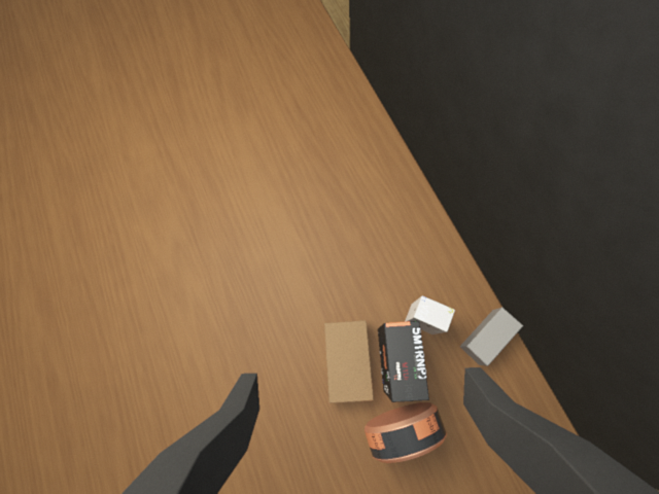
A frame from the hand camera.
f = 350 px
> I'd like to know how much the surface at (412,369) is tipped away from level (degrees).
0
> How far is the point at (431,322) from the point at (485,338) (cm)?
8.5
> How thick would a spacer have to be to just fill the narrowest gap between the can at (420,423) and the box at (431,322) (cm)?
7.8
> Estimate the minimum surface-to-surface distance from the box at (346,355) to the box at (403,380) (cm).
1.5
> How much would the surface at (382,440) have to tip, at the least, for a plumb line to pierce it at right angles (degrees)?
41
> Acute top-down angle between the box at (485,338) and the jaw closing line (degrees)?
43
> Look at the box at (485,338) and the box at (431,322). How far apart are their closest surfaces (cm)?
3.6
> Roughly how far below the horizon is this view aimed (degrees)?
73
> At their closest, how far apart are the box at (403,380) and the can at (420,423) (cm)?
1.3
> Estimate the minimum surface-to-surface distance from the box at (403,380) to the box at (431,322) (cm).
0.5
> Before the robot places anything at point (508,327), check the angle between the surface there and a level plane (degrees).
0
